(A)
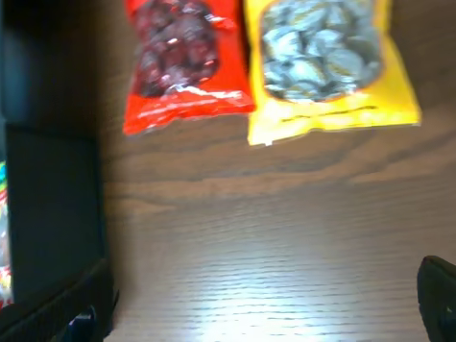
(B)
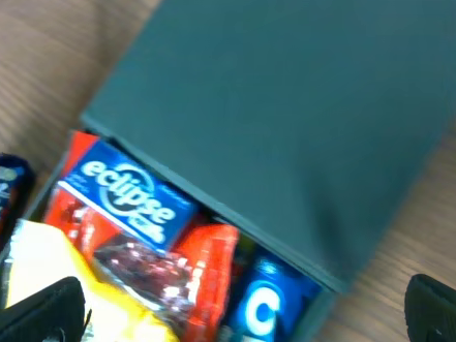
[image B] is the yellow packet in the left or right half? left
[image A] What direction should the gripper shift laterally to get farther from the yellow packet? left
